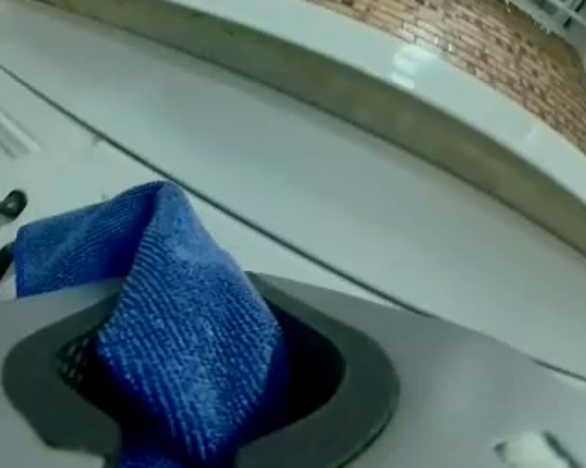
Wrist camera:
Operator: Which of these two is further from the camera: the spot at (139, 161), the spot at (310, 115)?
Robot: the spot at (310, 115)
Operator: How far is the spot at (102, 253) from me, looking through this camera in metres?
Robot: 0.096 metres
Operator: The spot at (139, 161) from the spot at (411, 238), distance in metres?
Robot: 0.169 metres
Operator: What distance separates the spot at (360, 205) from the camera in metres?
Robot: 0.168 metres
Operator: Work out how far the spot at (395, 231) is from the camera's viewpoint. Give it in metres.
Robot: 0.170 metres
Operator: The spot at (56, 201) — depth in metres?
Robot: 0.131 metres
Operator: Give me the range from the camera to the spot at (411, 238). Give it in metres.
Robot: 0.171 metres
